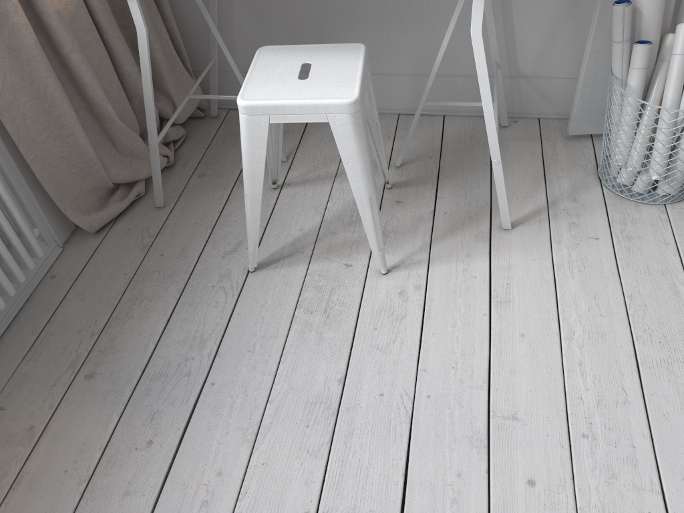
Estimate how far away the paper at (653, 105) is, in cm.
174.5
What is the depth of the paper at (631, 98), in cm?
174.2
